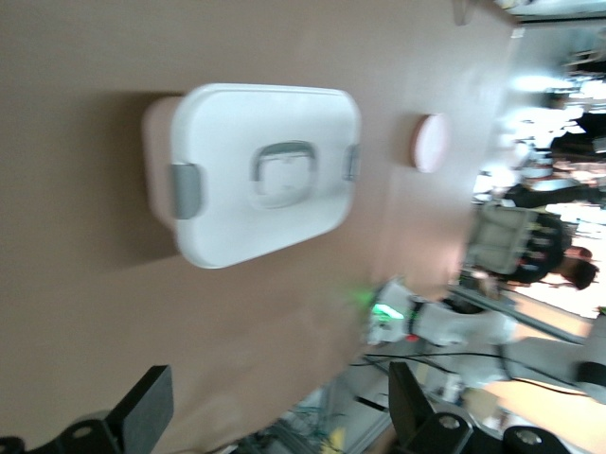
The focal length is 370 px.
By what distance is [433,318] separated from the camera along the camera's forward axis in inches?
44.68

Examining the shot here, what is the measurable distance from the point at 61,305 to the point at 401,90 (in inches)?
35.29

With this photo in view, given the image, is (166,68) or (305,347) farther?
(305,347)

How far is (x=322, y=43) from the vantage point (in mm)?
720

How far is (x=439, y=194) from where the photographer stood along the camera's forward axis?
1.361 meters

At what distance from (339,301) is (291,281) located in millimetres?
247

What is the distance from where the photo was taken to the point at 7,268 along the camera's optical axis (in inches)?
17.83

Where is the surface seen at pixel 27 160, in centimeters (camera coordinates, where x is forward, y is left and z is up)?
(43.6, 33.4, 8.5)

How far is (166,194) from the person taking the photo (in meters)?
0.463

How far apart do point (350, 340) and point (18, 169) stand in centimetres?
99.8

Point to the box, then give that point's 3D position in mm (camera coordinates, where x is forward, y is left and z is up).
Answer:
[238,123], at (450, 83, 132)

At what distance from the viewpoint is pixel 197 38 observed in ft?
1.771

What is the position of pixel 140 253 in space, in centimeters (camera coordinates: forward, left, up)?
(57.5, 26.0, -3.5)

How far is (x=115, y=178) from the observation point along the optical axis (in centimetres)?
51.5

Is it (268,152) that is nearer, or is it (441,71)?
(268,152)

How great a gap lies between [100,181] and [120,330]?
24.6 cm

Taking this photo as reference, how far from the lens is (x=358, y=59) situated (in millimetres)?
810

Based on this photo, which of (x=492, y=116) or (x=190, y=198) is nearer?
(x=190, y=198)
